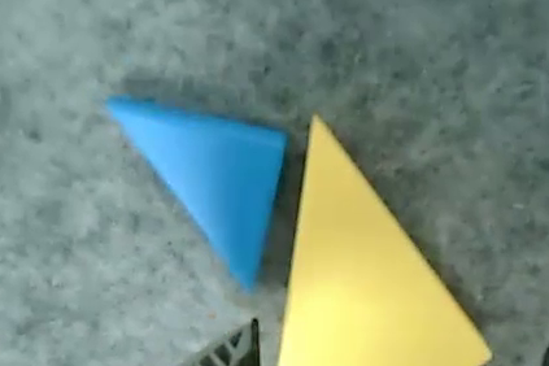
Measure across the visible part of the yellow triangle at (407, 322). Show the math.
Physical span ~ 4.3 cm
Opposite edges: (288, 306), (479, 333)
Apparent span = sqrt((479 - 288)**2 + (333 - 306)**2) = 193 px
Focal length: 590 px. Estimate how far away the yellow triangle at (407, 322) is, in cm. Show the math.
Depth = focal length * physical span / apparent span = 590 * 4.3 / 193 = 13.1 cm
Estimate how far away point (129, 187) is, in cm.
12.2
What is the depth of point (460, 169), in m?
0.121
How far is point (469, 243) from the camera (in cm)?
12.8
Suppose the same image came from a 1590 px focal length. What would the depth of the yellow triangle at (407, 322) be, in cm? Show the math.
Depth = focal length * physical span / apparent span = 1590 * 4.3 / 193 = 35.4 cm
